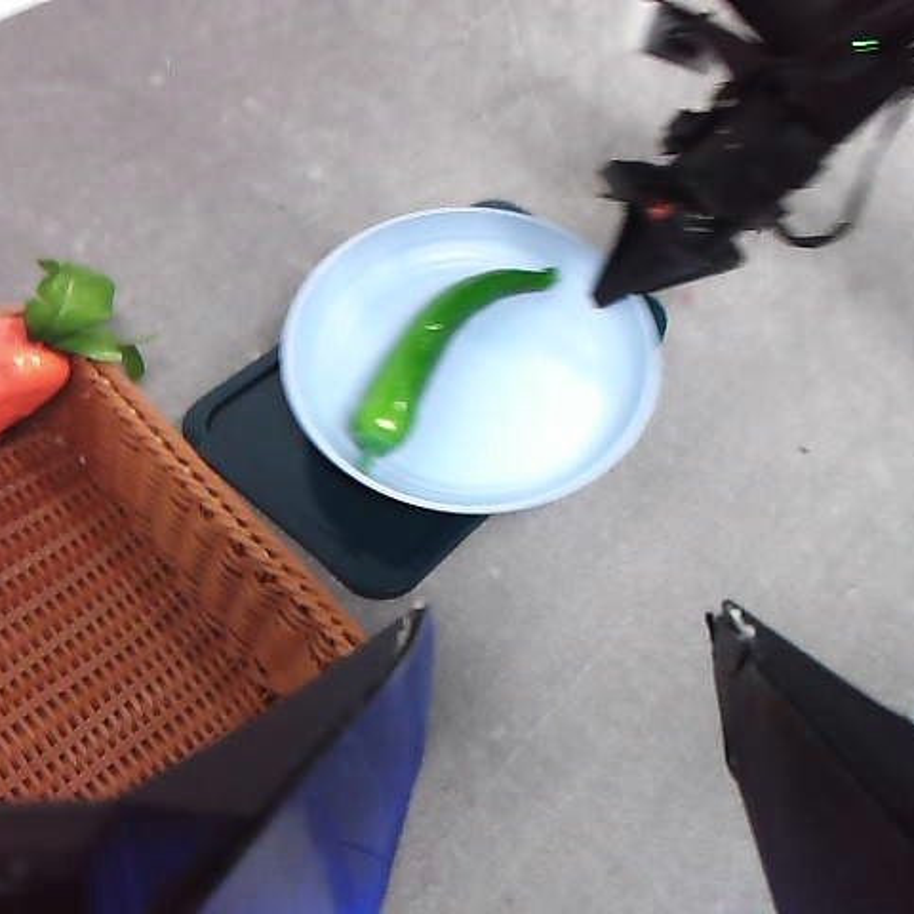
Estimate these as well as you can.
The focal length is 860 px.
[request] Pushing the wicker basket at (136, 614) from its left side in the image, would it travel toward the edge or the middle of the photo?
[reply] the middle
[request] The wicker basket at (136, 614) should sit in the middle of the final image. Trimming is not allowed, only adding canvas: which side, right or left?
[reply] left
